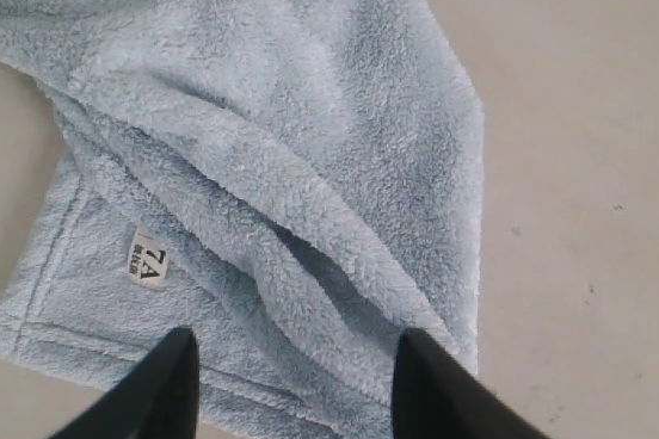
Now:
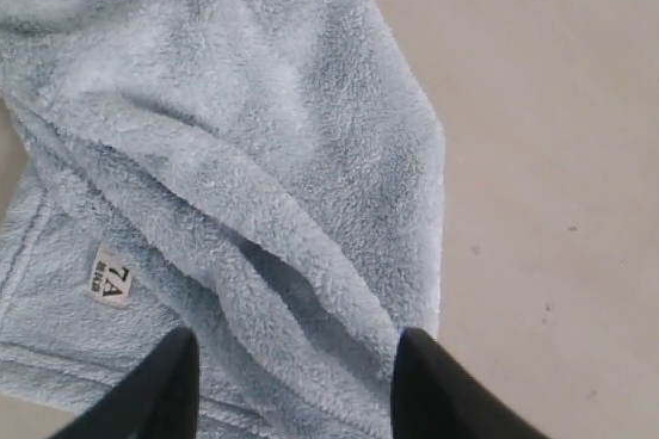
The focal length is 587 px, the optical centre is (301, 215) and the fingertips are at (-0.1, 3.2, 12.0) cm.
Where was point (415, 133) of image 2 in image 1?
[453, 111]
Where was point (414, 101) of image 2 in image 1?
[452, 77]
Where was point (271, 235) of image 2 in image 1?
[301, 220]
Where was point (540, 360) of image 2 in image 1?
[583, 343]
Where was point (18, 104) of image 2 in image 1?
[55, 92]
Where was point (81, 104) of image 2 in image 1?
[112, 83]
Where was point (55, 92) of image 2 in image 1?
[87, 72]
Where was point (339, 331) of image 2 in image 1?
[376, 314]
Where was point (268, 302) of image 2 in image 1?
[305, 285]
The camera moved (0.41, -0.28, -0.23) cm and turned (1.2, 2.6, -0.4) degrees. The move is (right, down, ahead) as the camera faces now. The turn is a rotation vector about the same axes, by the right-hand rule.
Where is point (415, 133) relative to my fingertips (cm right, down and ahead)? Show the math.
Same point in image 1: (453, 111)
Lens distortion: small
Corrected for the turn = (453, 111) rotated by (-1.2, -2.6, 0.4) degrees = (425, 126)
Parallax in x = 425 - 415 = 10 px
Pixels from centre = 425 - 301 = 124 px
Depth = (focal length · move right - pixels from centre · move ahead) / parallax = (587 · 0.41 - 124 · (-0.23)) / 10 = (240.67 - (-28.52)) / 10 = 269.19 / 10 = 26.9 cm
Right of the camera = (x - centre x) · depth / focal length = (415 - 301) · 26.9 / 587 = 5.2 cm
Down from the camera = (y - centre y) · depth / focal length = (133 - 215) · 26.9 / 587 = -3.8 cm
Offset = (right, down, depth) - fingertips = (5.2, -3.8, 26.9) - (-0.1, 3.2, 12.0) = (5.3, -7.0, 14.9) cm
Between the fingers? no
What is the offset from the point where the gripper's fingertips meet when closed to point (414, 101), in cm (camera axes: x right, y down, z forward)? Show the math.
Same point in image 1: (452, 77)
Lens distortion: small
Corrected for the turn = (452, 77) rotated by (-1.2, -2.6, 0.4) degrees = (424, 92)
Parallax in x = 424 - 414 = 10 px
Pixels from centre = 424 - 301 = 123 px
Depth = (focal length · move right - pixels from centre · move ahead) / parallax = (587 · 0.41 - 123 · (-0.23)) / 10 = (240.67 - (-28.29)) / 10 = 268.96 / 10 = 26.9 cm
Right of the camera = (x - centre x) · depth / focal length = (414 - 301) · 26.9 / 587 = 5.2 cm
Down from the camera = (y - centre y) · depth / focal length = (101 - 215) · 26.9 / 587 = -5.2 cm
Offset = (right, down, depth) - fingertips = (5.2, -5.2, 26.9) - (-0.1, 3.2, 12.0) = (5.3, -8.4, 14.9) cm
Between the fingers? no
